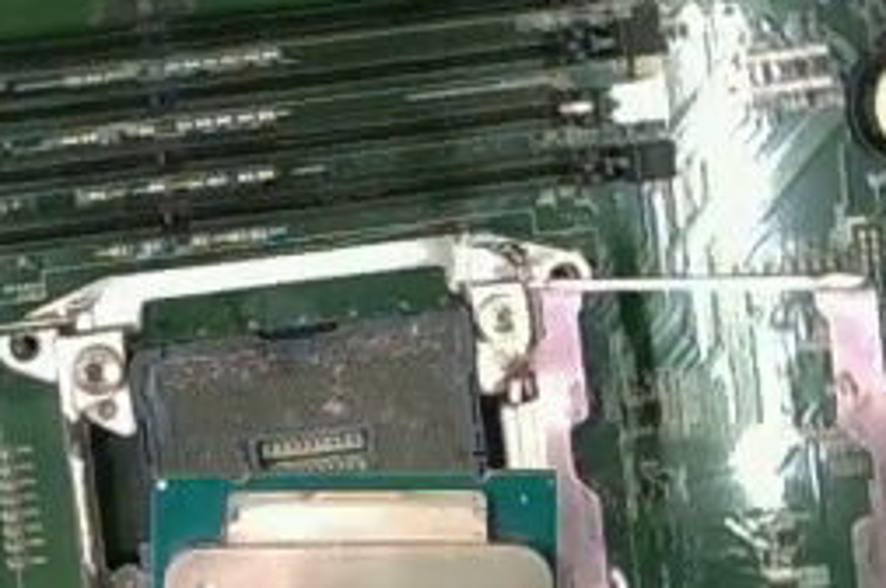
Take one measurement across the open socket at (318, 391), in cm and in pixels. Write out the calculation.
Actual size ≈ 5.8 cm
Endpoints: (138, 401), (474, 384)
Size in pixels = √((474 - 138)² + (401 - 384)²) = 336 px
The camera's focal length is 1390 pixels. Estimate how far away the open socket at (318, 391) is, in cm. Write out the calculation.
Depth = focal length · actual size / size in pixels = 1390 · 5.8 / 336 = 24.0 cm
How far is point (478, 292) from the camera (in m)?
0.24
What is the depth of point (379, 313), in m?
0.24
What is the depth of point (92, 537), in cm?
23.8
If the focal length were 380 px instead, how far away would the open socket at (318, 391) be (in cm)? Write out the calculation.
Depth = focal length · actual size / size in pixels = 380 · 5.8 / 336 = 6.6 cm
